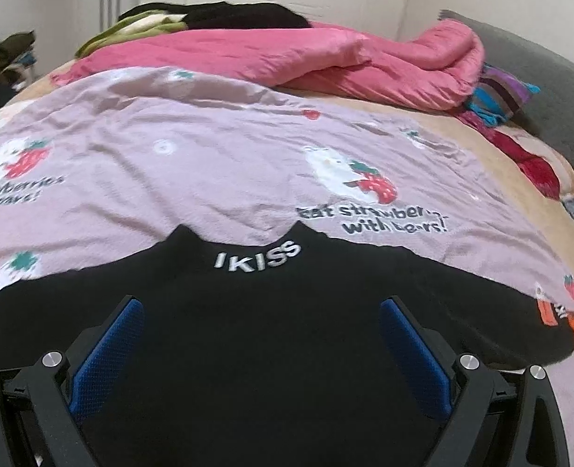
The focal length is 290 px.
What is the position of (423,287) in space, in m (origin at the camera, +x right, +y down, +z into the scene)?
(0.155, 0.061, 0.296)

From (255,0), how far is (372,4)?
1.079 metres

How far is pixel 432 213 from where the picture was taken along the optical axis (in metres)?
0.421

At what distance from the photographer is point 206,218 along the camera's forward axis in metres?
0.321

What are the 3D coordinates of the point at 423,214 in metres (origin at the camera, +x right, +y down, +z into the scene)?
(0.211, -0.027, 0.408)

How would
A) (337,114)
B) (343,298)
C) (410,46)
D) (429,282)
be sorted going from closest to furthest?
(343,298), (429,282), (337,114), (410,46)

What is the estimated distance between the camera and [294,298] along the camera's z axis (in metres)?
0.263

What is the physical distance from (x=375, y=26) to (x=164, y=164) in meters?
2.750

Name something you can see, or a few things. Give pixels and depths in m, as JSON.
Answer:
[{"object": "lilac strawberry-print blanket", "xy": [166, 176], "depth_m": 0.348}, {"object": "pink quilt", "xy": [306, 59], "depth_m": 0.687}]

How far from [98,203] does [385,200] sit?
399 mm

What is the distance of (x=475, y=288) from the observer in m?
0.317

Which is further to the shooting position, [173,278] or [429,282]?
[429,282]

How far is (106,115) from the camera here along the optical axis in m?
0.421

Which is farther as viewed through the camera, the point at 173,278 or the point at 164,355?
the point at 173,278

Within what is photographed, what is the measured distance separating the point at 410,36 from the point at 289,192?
277.7cm

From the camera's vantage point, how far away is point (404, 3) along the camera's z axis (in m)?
1.938

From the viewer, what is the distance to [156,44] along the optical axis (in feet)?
2.096

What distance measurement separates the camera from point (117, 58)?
0.580m
